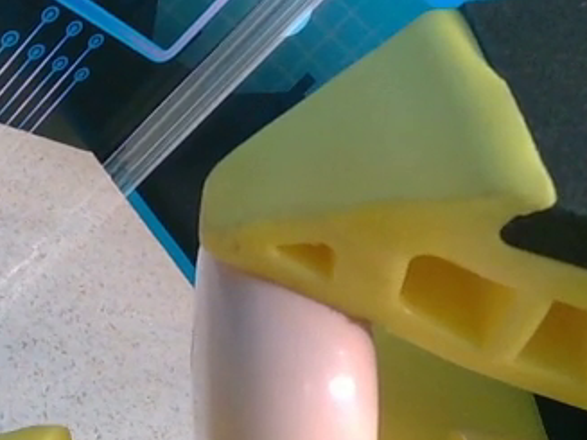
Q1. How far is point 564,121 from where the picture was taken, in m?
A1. 0.065 metres.

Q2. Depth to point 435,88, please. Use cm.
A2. 7.1 centimetres or so.

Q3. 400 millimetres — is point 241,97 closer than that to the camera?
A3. No.

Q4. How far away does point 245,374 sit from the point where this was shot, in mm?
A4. Estimated at 76 millimetres.

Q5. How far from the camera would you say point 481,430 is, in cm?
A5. I'd estimate 12.3 centimetres.

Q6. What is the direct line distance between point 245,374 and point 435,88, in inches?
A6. 1.4 inches or so.

